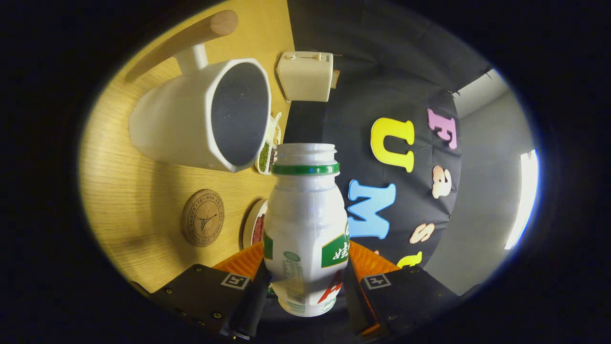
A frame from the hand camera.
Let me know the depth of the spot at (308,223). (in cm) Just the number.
7.9

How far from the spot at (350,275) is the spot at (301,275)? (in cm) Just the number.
3.4

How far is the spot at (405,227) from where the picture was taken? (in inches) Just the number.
28.3

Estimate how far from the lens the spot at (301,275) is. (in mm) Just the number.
79

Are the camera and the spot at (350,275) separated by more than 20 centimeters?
No.

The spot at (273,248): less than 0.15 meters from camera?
Yes.

